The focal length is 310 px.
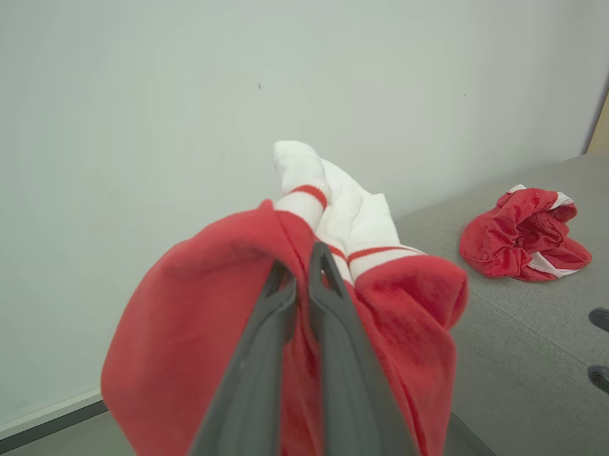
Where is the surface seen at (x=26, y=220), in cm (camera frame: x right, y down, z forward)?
(-40.5, -1.1, 42.6)

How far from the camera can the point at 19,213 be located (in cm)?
41.8

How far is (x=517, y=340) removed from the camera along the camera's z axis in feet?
1.33

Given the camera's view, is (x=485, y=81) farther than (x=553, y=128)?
No

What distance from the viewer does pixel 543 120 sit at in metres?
1.04

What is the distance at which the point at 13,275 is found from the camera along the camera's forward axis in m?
0.44

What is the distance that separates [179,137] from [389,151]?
47.4 cm

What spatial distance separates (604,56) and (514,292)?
1.27m

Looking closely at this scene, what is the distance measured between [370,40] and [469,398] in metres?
0.66

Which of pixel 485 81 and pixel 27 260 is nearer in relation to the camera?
pixel 27 260

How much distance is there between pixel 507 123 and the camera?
93.7 cm

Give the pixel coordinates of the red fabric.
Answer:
(191, 316)

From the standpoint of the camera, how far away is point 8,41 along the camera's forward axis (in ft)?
1.16

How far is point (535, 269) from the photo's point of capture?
455 millimetres

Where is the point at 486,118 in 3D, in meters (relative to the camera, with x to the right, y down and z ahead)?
(0.516, -0.312, 0.873)

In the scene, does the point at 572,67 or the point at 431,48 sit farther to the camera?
the point at 572,67

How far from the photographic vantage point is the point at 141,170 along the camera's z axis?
1.580 ft

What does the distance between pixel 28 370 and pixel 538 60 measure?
1.45 metres
